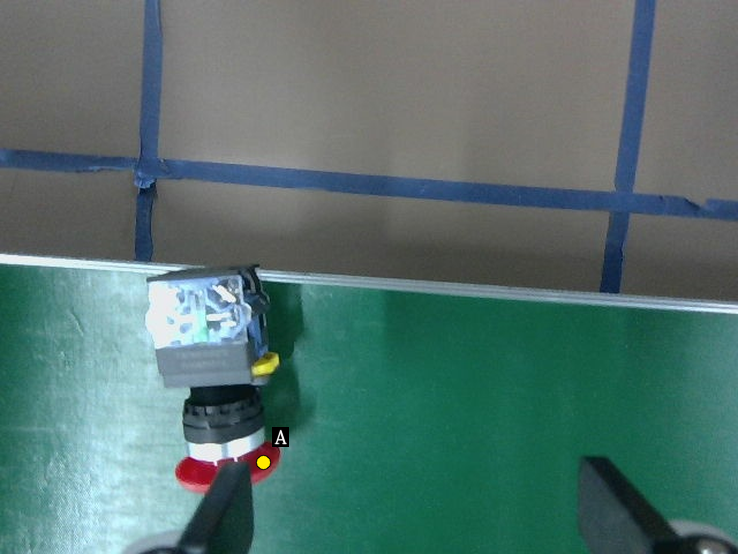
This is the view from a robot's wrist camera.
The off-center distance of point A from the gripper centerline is 5.3 cm left.
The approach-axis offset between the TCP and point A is 4.2 cm.
